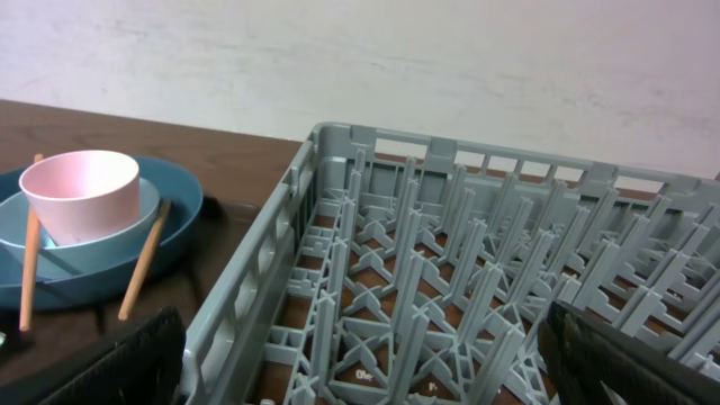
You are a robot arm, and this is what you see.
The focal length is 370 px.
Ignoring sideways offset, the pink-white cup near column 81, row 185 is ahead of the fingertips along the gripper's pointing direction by 8.0 in.
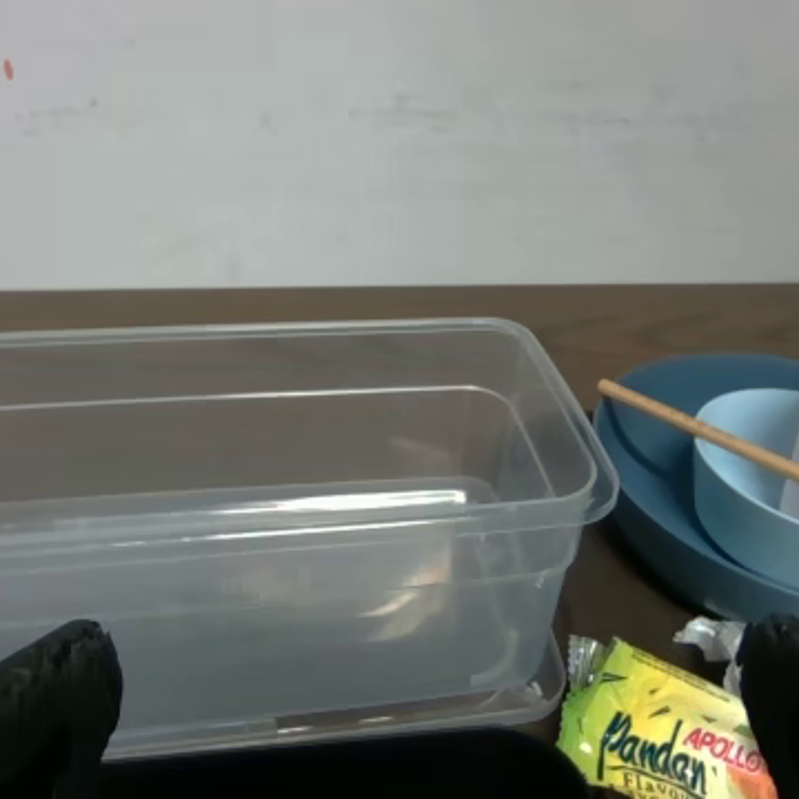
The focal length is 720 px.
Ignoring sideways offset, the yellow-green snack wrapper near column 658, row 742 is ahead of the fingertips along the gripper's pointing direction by 3.5 in.
